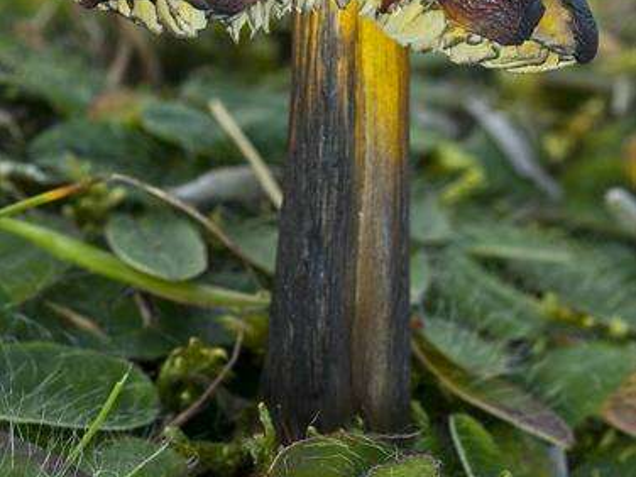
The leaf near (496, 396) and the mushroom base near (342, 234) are 0.022 metres apart.
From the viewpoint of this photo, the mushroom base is 0.161 metres away.
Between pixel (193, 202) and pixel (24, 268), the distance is 0.024 metres.
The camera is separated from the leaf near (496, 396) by 0.168 metres.
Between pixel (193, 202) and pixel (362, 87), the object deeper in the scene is pixel (193, 202).
